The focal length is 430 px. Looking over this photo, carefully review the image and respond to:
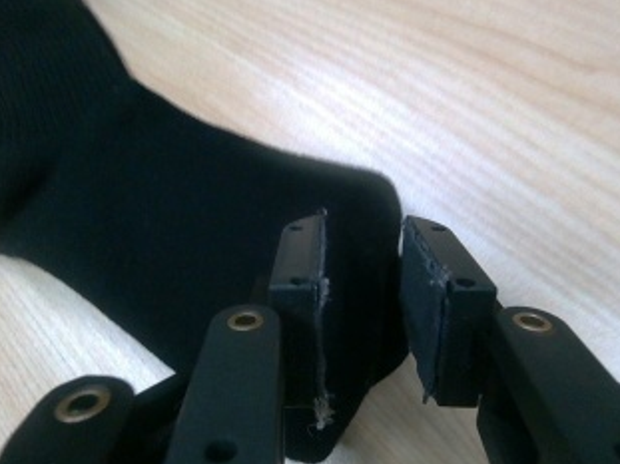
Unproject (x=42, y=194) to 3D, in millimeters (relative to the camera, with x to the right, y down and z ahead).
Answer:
(-109, -16, 179)

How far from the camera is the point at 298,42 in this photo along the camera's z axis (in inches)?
7.73

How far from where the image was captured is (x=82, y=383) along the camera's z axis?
0.201ft

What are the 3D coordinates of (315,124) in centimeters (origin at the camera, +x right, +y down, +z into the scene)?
(0.3, -4.3, 17.5)

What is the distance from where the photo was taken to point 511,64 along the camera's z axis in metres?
0.171

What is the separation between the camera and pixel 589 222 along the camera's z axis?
0.455 ft

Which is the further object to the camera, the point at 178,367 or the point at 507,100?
the point at 507,100

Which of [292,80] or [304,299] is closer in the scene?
[304,299]

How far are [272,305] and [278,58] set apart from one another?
0.150m

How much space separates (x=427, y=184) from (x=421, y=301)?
0.079 meters

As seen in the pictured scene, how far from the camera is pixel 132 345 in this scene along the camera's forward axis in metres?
0.142

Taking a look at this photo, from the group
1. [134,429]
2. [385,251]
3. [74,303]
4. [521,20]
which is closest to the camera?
[134,429]

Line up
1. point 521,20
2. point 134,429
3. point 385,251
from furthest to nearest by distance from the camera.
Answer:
point 521,20 > point 385,251 > point 134,429

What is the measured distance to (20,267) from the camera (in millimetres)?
170

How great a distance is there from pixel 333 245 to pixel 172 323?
5.5cm

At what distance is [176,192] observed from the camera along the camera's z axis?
0.539 feet

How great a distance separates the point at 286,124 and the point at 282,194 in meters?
0.039

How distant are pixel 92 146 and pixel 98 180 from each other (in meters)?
0.020

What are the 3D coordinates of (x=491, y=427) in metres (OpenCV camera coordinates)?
(0.029, 0.031, 0.067)

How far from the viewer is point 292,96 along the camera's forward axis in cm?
18.4

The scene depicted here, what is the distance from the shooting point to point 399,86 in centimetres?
17.6
